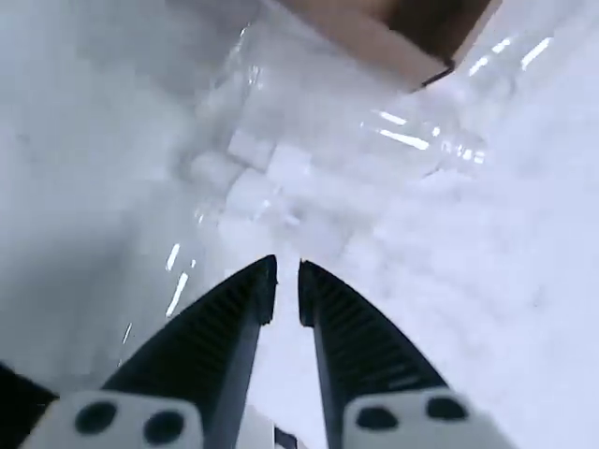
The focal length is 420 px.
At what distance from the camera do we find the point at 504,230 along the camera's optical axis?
0.227m

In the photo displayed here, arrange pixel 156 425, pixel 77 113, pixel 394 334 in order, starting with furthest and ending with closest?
pixel 77 113, pixel 394 334, pixel 156 425

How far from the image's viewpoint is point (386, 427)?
0.075 metres

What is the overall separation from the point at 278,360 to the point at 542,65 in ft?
0.685

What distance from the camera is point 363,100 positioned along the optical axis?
0.214m

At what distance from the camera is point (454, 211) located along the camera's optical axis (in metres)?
0.224

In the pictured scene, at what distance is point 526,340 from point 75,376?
24.2 centimetres

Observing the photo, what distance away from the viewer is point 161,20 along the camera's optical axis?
20.0cm

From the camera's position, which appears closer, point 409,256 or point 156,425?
point 156,425

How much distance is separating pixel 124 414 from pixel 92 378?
174mm

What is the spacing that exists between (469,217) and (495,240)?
2.0cm

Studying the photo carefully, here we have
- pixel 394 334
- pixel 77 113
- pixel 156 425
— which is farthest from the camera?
pixel 77 113

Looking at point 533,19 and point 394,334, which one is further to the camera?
point 533,19

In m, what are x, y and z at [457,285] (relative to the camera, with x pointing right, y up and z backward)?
(0.080, -0.033, -0.226)

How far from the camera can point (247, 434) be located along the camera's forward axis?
0.228 metres

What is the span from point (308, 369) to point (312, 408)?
0.023m

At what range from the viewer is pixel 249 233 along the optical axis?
216mm

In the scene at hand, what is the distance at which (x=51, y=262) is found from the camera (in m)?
0.211

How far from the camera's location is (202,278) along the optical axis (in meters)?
0.218

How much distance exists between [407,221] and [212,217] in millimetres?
101

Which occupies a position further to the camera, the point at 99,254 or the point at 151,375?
the point at 99,254

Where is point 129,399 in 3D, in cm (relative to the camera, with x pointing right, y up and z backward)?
(-3.2, -3.2, -7.7)

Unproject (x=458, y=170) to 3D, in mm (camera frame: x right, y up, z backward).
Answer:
(79, 28, -222)
